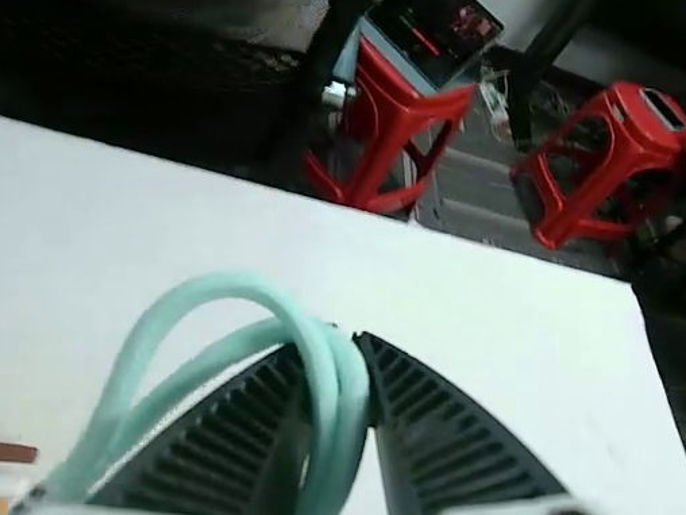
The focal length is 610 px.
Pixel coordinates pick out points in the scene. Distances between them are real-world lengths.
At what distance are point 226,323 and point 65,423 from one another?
0.118 m

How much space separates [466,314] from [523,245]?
1.245 m

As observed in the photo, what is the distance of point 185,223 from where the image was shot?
0.458 meters

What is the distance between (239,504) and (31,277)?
1.171 ft

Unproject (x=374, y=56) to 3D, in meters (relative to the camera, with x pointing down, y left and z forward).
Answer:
(-0.404, -0.064, 1.216)

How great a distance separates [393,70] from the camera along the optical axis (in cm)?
122.1

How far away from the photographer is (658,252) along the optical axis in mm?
1765

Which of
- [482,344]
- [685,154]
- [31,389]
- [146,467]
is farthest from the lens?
[685,154]

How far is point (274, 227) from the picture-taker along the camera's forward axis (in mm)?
488

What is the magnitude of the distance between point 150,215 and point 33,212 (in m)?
0.075

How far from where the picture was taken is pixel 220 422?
0.338 ft

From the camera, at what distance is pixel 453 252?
55.6cm

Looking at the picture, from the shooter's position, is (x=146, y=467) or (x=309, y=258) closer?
(x=146, y=467)

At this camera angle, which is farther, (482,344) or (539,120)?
(539,120)

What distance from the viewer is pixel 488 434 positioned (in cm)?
10.2

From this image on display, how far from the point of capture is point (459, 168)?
5.811 feet

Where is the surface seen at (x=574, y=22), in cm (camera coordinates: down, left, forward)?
(-70.6, -69.6, 181.1)

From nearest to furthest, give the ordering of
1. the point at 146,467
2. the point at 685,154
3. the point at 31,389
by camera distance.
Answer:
the point at 146,467 → the point at 31,389 → the point at 685,154

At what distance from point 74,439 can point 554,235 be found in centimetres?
159.0

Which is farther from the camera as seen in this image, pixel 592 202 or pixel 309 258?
pixel 592 202

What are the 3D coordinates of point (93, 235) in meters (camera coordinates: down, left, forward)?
(-0.015, 0.171, 0.426)

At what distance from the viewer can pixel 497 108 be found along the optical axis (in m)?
2.010
